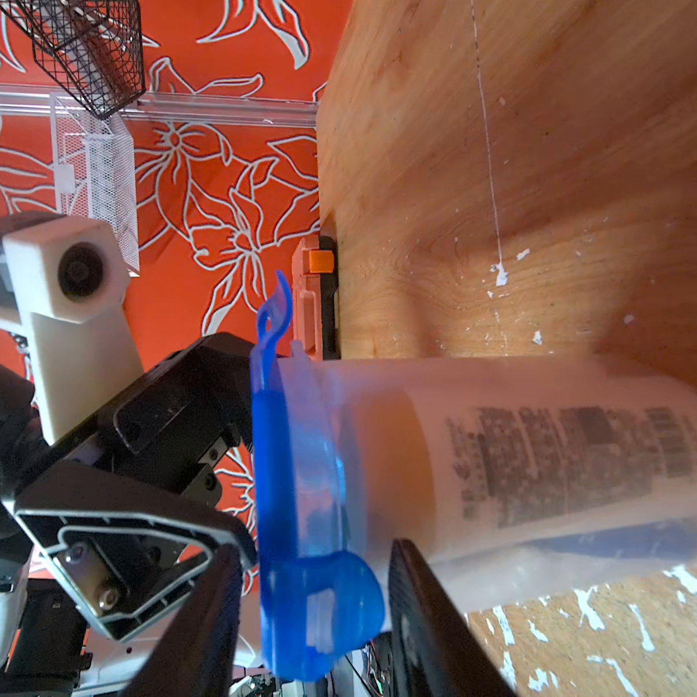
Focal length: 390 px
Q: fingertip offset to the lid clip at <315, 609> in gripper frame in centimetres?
0.1 centimetres to the left, then 0.3 centimetres down, then 0.8 centimetres back

